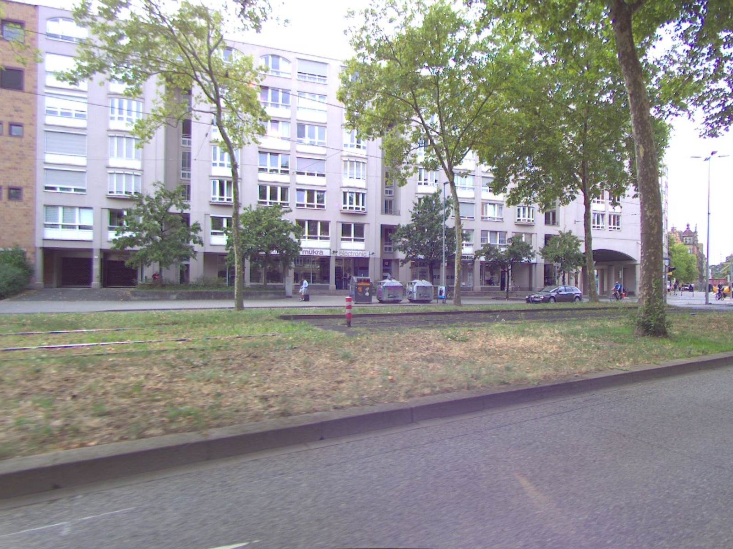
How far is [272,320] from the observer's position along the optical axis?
43.0 ft

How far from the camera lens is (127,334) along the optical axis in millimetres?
9936

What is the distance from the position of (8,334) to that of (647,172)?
14.7m

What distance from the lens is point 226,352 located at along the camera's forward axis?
7187 millimetres

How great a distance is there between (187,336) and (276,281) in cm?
3158

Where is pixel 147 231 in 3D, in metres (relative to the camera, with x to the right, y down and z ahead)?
(-15.28, -2.87, 32.44)

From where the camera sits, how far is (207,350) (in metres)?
7.39

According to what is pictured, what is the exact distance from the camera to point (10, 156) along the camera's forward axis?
3350 cm

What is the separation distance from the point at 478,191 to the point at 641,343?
38107mm

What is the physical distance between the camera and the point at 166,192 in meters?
31.4

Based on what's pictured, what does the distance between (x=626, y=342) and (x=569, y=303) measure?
590 inches

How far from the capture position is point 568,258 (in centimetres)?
4244

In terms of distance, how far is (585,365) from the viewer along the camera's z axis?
21.9ft

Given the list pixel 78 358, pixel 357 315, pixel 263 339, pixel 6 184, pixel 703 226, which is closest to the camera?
pixel 78 358

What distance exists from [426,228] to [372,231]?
253 inches

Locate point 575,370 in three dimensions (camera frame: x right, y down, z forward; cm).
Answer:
(301, 133, 636)

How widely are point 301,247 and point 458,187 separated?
54.7 feet

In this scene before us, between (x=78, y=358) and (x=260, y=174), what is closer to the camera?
(x=78, y=358)

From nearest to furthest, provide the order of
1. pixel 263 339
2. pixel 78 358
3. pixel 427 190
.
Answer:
pixel 78 358
pixel 263 339
pixel 427 190

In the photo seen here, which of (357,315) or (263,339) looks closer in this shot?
(263,339)

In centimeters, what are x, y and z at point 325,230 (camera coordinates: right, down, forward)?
(-366, -374, 4039)

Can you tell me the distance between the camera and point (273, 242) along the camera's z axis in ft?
110

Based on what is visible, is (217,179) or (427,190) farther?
(427,190)
